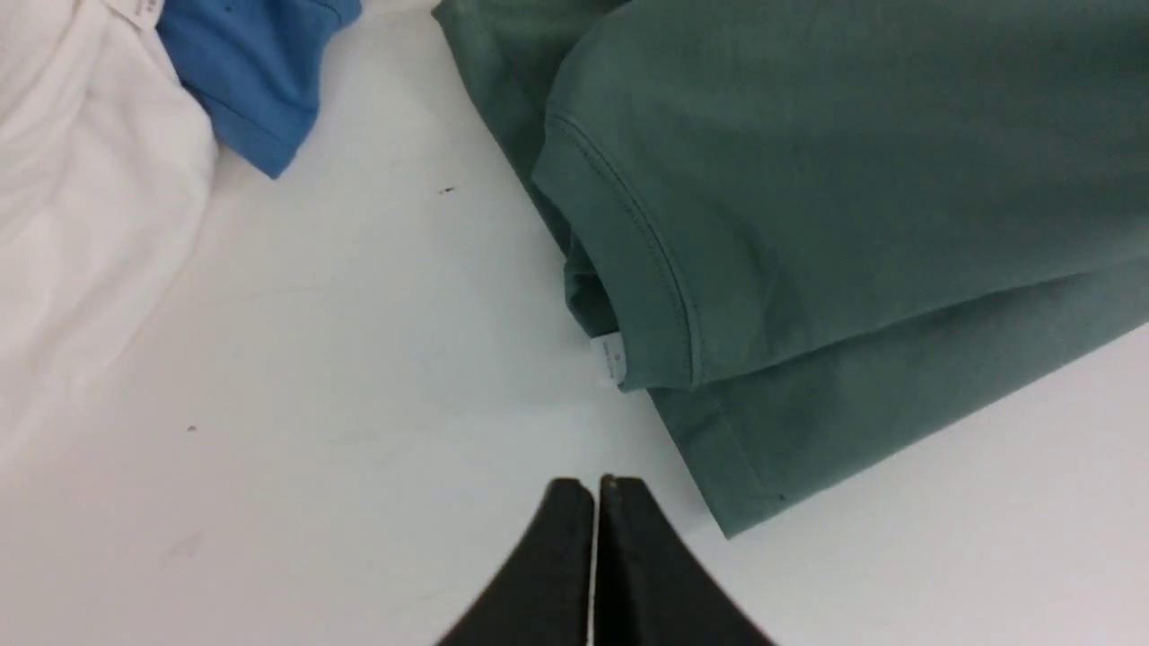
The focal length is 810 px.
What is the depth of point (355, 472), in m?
0.330
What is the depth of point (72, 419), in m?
0.335
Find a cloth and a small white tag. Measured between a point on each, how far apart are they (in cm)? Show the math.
Cloth: at (836, 176), depth ≈ 28.4 cm
Small white tag: at (608, 348), depth ≈ 32.3 cm
Offset in the image plane ≈ 9.9 cm
Depth offset = 32.3 − 28.4 = 3.9 cm
Distance = √(offset in the image plane² + depth offset²) = √(9.9² + 3.9²) = 10.6 cm
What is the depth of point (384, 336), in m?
0.328
